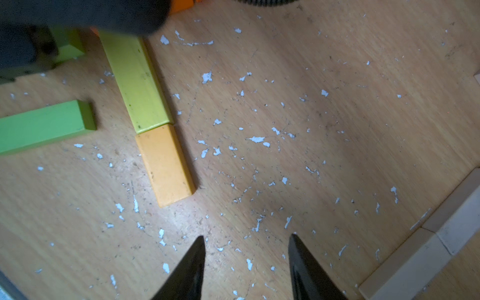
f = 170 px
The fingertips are 6.3 cm off the tabletop.
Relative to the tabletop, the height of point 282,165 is 0.0 cm.
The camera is 15.9 cm above the tabletop.
